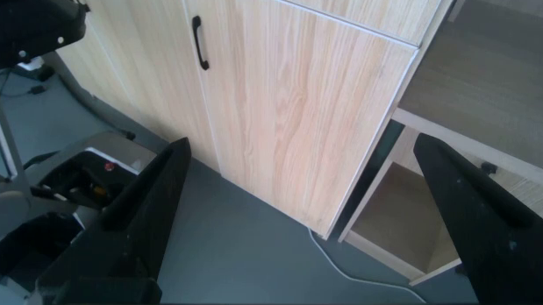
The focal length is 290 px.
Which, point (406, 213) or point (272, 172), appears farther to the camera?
point (406, 213)

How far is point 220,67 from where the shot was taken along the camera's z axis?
0.656m

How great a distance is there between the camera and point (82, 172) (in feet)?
3.284

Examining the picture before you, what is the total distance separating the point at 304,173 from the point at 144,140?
2.765 feet

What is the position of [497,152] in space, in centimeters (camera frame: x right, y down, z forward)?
(34.9, -0.1, 44.2)

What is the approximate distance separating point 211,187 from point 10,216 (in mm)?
611

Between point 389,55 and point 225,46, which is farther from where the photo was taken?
point 225,46

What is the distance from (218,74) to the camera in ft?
2.231

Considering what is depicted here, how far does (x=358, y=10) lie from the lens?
40.7 cm

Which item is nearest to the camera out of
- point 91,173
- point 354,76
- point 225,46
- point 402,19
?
point 402,19

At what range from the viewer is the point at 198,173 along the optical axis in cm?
121.2

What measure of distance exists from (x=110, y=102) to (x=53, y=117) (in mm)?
417

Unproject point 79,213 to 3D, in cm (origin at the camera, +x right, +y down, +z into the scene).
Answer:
(-59.4, 18.9, 89.1)

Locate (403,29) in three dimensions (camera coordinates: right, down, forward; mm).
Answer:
(179, -166, 392)

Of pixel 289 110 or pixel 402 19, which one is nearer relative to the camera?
pixel 402 19

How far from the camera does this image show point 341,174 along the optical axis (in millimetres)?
686

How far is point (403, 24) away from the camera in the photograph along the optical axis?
0.387 m

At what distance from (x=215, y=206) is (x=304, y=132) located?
2.001 ft

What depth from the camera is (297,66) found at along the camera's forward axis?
1.739 feet

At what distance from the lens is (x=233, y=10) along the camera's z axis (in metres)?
0.527

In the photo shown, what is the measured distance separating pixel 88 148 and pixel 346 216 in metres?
0.909

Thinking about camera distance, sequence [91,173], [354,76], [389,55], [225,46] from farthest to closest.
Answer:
1. [91,173]
2. [225,46]
3. [354,76]
4. [389,55]

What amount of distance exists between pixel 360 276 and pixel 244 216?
46.4 cm
